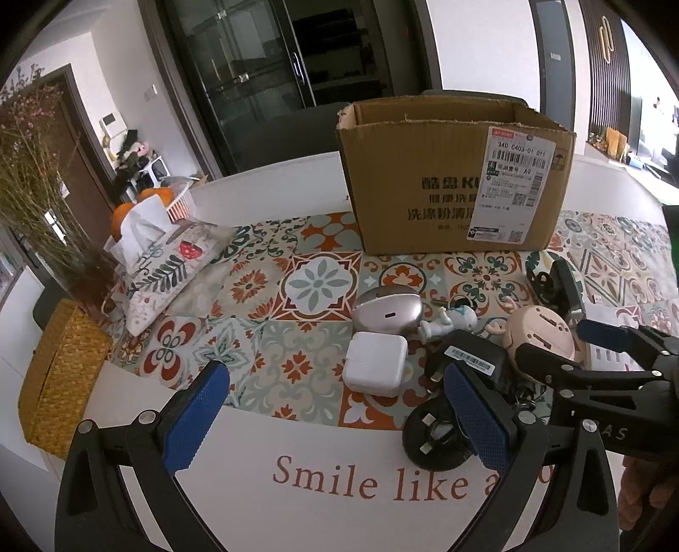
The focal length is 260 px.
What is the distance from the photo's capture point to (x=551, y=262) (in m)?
0.229

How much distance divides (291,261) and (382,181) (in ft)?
0.519

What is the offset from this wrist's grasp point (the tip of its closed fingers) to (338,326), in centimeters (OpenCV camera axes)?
(0.2, 0.1, 11.5)

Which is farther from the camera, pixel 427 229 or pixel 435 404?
pixel 427 229

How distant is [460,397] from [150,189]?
621mm

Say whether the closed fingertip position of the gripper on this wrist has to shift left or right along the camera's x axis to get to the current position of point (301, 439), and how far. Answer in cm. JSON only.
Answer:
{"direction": "left", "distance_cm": 2.8}

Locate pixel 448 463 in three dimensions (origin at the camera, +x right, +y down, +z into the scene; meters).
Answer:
(0.071, 0.111, 0.128)

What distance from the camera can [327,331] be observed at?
0.245 m

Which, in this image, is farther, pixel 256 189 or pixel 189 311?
pixel 256 189

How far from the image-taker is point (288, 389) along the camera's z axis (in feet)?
0.702

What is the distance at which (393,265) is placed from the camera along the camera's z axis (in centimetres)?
28.2

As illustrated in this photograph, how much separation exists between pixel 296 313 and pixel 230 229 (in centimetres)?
20.3

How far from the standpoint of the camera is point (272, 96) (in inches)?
47.40

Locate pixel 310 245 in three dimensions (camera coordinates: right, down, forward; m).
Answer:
(-0.034, -0.058, 0.340)

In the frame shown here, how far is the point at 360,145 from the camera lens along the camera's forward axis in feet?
0.633

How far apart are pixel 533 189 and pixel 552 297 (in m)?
0.105

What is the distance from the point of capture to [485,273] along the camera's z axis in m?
0.244

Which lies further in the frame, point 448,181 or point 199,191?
point 199,191

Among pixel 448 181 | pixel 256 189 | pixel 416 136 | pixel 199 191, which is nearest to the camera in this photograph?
pixel 416 136

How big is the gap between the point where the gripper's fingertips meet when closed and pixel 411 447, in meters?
0.084

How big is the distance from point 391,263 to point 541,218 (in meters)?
0.179

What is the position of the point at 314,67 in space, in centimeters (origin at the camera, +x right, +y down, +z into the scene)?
(-26.6, -262.6, 225.8)

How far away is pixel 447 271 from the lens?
25.9 centimetres

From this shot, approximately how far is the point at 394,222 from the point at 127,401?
390 mm

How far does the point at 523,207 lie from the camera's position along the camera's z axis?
0.200m

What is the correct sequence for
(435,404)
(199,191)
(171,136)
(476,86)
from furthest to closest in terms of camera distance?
(171,136) > (476,86) > (199,191) > (435,404)

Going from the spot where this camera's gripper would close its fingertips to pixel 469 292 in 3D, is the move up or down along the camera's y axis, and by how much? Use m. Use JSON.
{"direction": "up", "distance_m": 0.031}
